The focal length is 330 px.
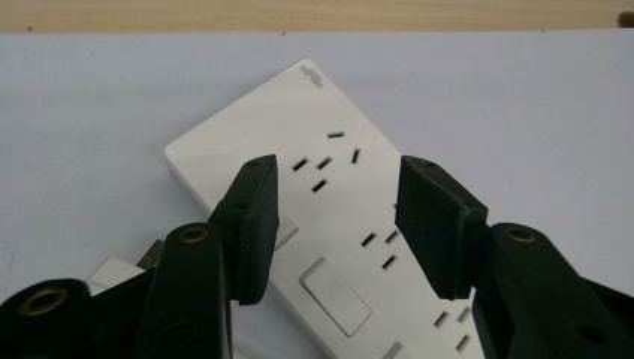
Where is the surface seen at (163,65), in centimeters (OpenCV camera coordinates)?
(-8.3, -6.2, 17.4)

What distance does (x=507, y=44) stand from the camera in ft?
0.761

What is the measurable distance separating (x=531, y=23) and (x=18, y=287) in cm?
37.6

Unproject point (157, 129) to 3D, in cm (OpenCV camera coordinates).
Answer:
(-8.0, -2.5, 16.2)

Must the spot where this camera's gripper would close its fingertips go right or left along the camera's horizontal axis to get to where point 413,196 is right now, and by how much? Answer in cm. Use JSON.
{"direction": "right", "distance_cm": 2.0}

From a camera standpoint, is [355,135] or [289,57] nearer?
[355,135]

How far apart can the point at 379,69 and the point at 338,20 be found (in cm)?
6.0

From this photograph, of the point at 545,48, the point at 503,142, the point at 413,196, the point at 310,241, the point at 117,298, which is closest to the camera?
the point at 117,298

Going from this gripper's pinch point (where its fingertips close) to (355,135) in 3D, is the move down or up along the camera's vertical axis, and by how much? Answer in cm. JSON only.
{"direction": "up", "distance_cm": 2.3}

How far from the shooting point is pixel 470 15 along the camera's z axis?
260 mm

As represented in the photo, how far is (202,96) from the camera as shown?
173 millimetres

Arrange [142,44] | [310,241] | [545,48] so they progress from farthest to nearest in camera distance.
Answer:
[545,48], [142,44], [310,241]

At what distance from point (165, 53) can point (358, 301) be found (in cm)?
16.2

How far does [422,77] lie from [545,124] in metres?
0.089

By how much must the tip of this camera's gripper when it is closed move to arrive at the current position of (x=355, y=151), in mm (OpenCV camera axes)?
(8, -15, 40)

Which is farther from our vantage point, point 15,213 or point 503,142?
point 503,142

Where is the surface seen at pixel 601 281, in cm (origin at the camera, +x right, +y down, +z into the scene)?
(16.1, 5.8, 18.2)

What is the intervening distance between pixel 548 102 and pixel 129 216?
263mm

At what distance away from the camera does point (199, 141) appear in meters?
0.139

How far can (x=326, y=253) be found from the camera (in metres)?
0.133

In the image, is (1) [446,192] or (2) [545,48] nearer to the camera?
(1) [446,192]

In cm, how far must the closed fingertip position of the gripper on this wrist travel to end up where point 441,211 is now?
3.6

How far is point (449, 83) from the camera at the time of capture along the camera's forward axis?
0.209 m

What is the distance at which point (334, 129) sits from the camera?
153mm

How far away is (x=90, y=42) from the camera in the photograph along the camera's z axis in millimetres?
170

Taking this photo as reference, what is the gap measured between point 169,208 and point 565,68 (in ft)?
0.921

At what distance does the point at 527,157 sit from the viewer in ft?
0.660
